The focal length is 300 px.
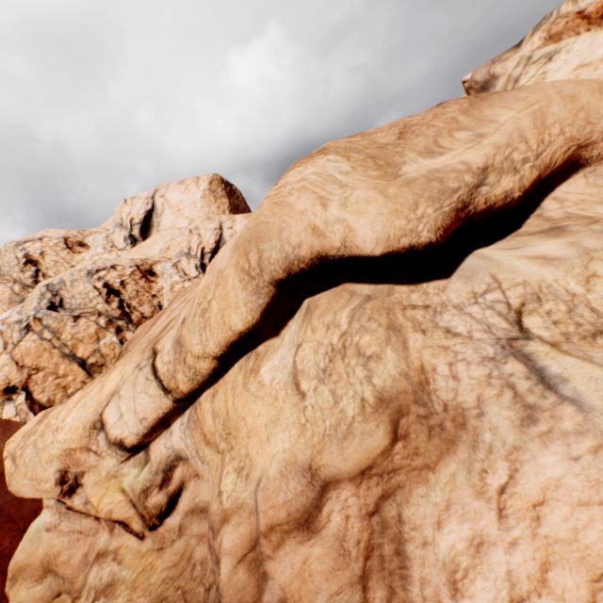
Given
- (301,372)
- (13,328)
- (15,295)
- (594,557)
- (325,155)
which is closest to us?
(594,557)

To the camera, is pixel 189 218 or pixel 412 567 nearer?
pixel 412 567

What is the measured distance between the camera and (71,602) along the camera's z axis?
8.91 m

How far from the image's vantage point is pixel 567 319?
5.24 meters

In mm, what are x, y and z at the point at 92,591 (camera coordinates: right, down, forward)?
(-6030, 8371, 8711)

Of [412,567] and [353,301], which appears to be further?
[353,301]

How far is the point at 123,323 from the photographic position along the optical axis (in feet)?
113

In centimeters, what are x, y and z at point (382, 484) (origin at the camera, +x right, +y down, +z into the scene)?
(150, 337, 555)

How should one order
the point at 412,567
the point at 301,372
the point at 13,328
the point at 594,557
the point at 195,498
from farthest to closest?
1. the point at 13,328
2. the point at 195,498
3. the point at 301,372
4. the point at 412,567
5. the point at 594,557

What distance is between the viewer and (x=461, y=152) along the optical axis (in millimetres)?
6191

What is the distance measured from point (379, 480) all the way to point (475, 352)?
9.86 feet

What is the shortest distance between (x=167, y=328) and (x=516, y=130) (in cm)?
998

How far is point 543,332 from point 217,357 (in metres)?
6.63

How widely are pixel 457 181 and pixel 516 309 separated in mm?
2717

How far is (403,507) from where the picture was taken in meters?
5.15

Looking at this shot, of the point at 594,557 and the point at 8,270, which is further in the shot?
the point at 8,270

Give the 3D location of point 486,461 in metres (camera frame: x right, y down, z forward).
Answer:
(2.59, 2.23, 4.21)

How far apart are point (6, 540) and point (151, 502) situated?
11.6 m

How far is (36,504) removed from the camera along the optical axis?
14820 mm

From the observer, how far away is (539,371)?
4.80m

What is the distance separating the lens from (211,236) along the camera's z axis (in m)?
44.6

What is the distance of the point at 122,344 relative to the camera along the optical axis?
109 ft

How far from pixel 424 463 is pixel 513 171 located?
5.68 meters
